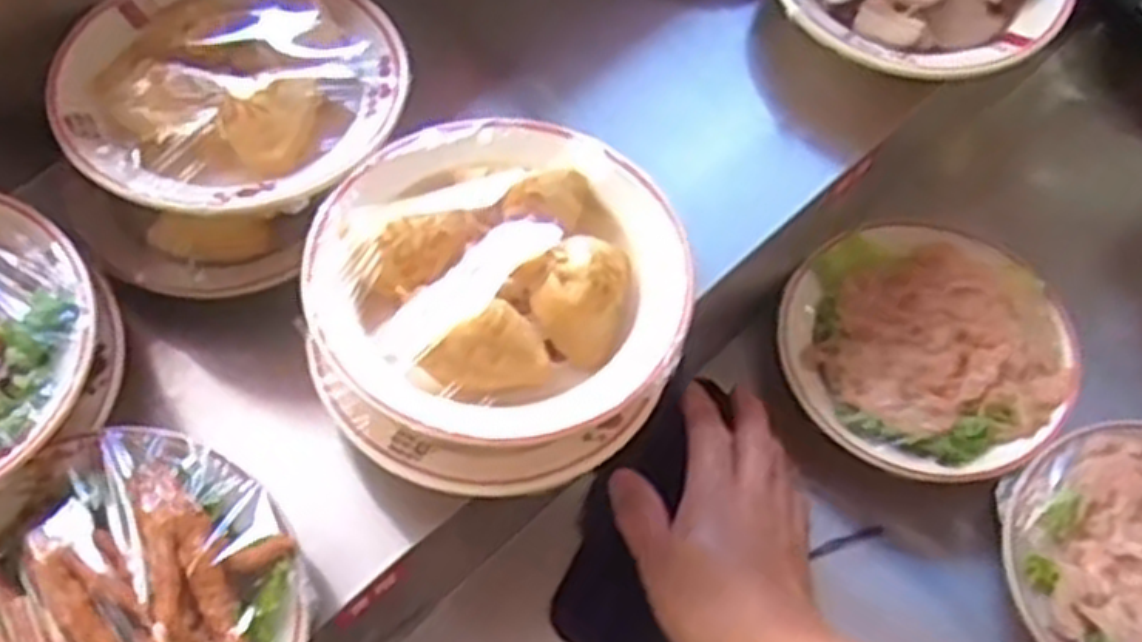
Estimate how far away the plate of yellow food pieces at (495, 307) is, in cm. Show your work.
Edge pixels: (301, 307), (693, 307)
Physical span ≈ 16.1 cm
Span in the image = 693 − 301 = 392 px
Focal length ≈ 1080 px
Depth = focal length × physical span ÷ span in the image = 1080 × 16.1 ÷ 392 = 44.4 cm
